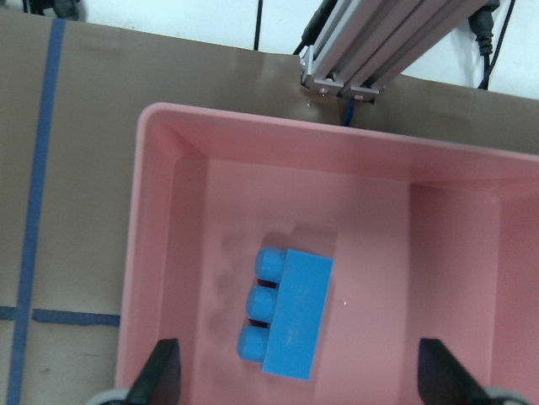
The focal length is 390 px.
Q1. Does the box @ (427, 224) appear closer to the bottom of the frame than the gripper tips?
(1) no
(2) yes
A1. 1

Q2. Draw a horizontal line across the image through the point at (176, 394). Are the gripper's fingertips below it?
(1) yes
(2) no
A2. 2

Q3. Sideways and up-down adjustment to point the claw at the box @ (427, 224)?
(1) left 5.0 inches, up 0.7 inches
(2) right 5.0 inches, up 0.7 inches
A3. 2

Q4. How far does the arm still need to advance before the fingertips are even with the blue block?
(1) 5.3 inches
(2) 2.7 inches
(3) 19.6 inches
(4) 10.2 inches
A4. 1

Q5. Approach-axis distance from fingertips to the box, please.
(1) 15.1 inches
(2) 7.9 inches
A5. 2

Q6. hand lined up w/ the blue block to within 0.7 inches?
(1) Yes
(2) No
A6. 2

